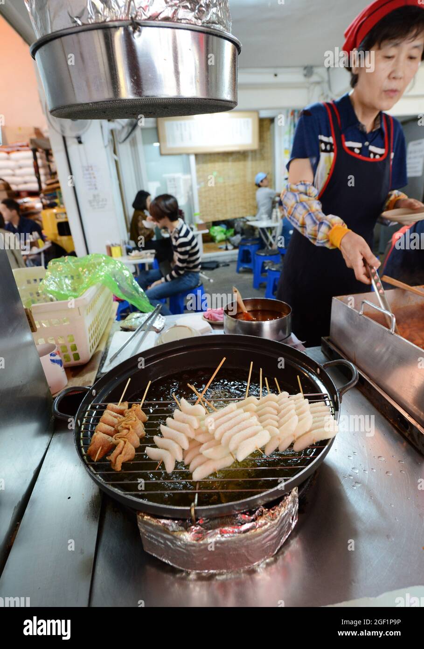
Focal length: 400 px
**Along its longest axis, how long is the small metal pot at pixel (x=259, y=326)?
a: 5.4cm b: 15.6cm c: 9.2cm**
b

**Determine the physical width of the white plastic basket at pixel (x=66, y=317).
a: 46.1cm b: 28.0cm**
b

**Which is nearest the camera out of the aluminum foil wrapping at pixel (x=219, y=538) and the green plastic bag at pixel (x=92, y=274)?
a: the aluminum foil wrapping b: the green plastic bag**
a

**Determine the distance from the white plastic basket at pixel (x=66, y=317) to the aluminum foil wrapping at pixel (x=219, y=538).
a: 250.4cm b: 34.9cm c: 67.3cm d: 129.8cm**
c

